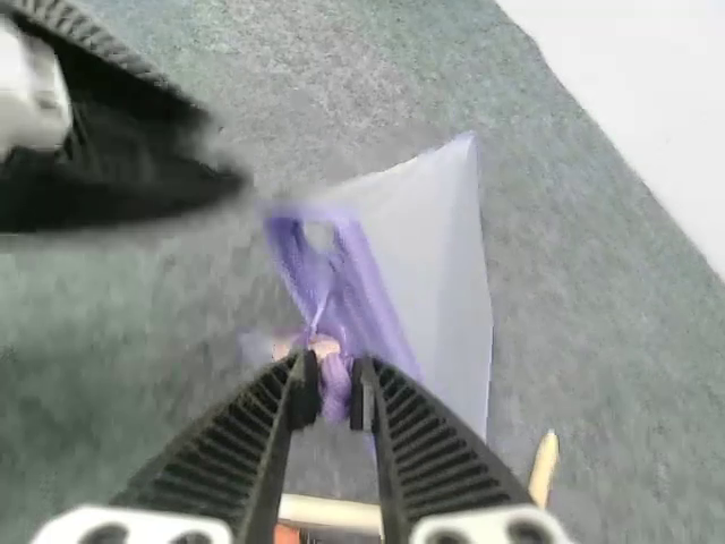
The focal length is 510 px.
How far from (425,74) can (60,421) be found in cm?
36.6

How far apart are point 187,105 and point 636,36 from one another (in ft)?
1.380

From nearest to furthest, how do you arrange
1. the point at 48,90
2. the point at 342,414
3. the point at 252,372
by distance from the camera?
1. the point at 48,90
2. the point at 342,414
3. the point at 252,372

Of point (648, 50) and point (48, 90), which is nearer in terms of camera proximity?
point (48, 90)

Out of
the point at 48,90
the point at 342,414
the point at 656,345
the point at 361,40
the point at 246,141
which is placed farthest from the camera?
the point at 361,40

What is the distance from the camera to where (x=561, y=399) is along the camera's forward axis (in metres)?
0.343

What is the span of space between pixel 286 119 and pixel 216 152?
2.35 inches

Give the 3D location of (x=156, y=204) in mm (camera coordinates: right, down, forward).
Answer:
(-50, -16, 118)

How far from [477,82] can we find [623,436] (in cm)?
31.2

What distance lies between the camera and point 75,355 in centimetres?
26.4

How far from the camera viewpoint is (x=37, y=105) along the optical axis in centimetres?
8.7

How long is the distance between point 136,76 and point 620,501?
0.350 metres

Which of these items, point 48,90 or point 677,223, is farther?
point 677,223

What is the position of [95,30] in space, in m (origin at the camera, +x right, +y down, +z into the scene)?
(-0.072, -0.063, 0.132)

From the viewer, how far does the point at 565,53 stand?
0.482m

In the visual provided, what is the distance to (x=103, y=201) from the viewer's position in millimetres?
103

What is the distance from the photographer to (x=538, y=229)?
0.404m

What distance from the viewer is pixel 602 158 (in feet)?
1.527

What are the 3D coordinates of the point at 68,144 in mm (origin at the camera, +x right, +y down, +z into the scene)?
(-59, -25, 99)

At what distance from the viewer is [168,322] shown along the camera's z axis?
285 millimetres

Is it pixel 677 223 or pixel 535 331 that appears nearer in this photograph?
pixel 535 331

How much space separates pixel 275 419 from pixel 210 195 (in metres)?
0.068

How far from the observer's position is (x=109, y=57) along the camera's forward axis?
0.128 meters
